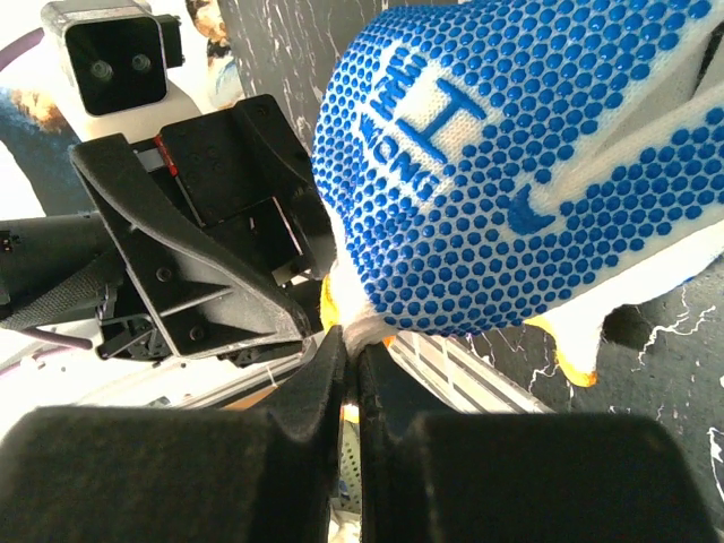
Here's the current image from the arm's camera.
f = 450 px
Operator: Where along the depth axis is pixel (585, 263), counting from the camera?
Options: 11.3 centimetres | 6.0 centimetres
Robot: 11.3 centimetres
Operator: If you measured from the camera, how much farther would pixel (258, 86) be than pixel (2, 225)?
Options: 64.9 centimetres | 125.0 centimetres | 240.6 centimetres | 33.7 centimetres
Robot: 33.7 centimetres
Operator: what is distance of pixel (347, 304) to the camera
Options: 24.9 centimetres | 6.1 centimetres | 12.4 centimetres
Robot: 12.4 centimetres
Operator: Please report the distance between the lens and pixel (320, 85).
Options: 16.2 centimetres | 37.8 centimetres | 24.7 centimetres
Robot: 37.8 centimetres
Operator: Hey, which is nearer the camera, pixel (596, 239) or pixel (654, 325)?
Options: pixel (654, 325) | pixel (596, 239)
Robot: pixel (596, 239)
